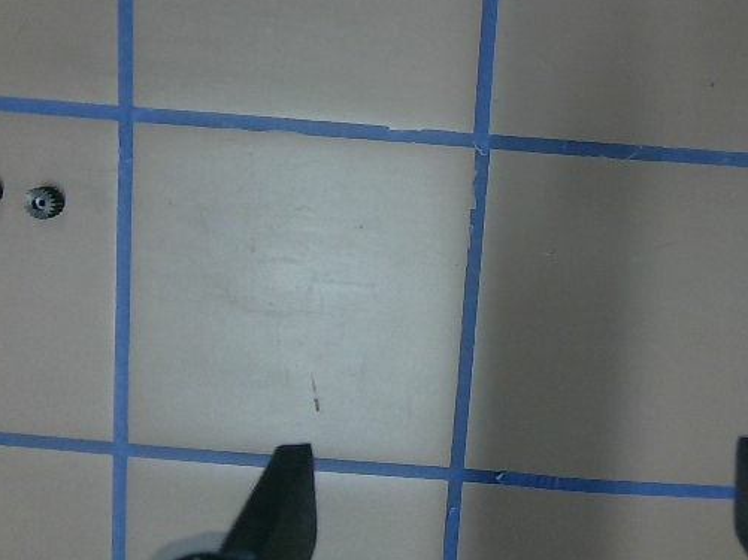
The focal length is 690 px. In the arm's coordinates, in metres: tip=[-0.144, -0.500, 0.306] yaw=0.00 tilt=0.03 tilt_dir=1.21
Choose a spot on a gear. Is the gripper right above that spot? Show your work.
Gear: pixel (42, 200)
Where the gripper would land: (483, 253)
Error right in the picture ~ -0.298 m
Error up in the picture ~ 0.043 m
Picture right, in the arm's axes = (cos(yaw), sin(yaw)) = (cos(0.00), sin(0.00)) = (1.000, 0.000)
Picture up, in the arm's axes = (-sin(yaw), cos(yaw)) = (0.000, 1.000)
Move = error right * picture right + error up * picture up = -0.298 * (1.000, 0.000) + 0.043 * (0.000, 1.000) = (-0.298, 0.043) m
New position = tip + move = (-0.144, -0.500) + (-0.298, 0.043) = (-0.442, -0.457) m
Distance to move = sqrt((-0.298)**2 + 0.043**2) = 0.301 m
Lined up (within 0.02 m)? 0.301 >= 0.02, so no
